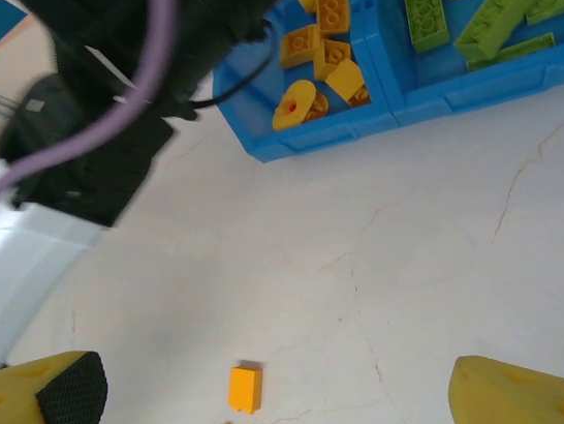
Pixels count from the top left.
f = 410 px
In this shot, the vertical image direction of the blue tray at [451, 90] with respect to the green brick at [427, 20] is down.
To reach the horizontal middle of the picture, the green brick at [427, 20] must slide left.
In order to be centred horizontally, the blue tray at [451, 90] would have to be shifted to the left.
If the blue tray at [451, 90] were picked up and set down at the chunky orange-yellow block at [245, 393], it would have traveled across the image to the left.
